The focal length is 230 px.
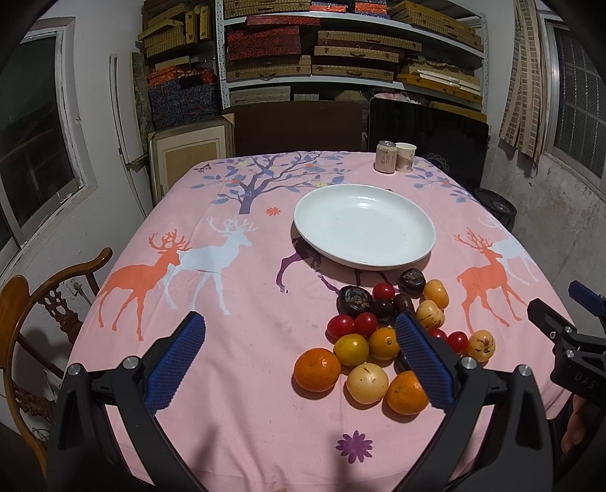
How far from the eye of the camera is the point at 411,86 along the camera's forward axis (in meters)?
1.154

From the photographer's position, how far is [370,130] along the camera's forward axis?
1.286 meters

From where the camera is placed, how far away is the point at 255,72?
3.686 feet

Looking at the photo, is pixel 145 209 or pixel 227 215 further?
pixel 145 209

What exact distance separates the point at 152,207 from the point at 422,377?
1925 millimetres

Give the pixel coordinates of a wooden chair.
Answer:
(34,303)

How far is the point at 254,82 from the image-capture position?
3.873 feet

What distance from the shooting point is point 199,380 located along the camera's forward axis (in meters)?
0.210

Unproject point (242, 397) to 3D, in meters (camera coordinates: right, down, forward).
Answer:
(-0.058, 0.152, 0.200)

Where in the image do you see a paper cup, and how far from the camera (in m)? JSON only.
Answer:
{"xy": [405, 157], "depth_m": 0.625}

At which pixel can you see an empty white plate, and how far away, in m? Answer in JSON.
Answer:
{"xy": [364, 226], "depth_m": 0.424}

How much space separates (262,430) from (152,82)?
6.532 ft

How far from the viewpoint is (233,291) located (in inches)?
12.42

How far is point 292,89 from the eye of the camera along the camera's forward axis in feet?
4.146

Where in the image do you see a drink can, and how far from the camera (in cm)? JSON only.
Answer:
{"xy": [386, 156], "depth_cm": 61.6}

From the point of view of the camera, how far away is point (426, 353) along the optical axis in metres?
0.074

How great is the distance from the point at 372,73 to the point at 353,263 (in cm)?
145.5

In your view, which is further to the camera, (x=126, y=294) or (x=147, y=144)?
(x=147, y=144)

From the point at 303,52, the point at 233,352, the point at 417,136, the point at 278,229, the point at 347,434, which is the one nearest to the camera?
the point at 347,434

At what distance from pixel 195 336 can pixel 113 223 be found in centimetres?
152.9

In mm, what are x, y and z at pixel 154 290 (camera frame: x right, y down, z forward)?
(-223, 64, 304)
